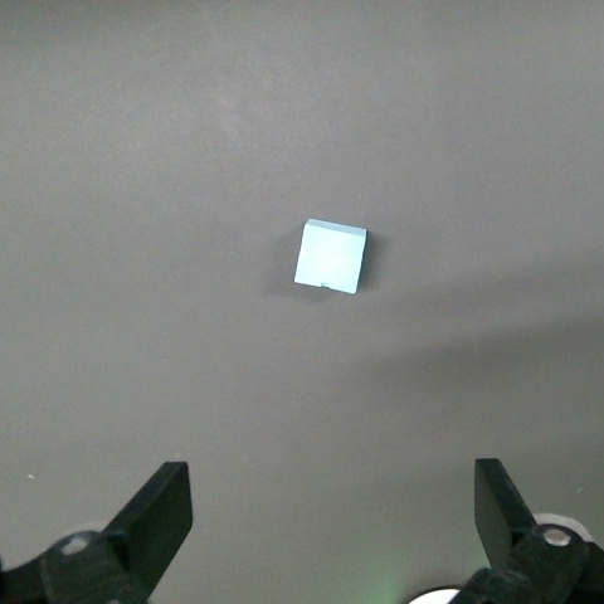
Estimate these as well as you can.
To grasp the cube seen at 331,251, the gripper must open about 61 mm.
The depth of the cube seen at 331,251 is 475 mm.
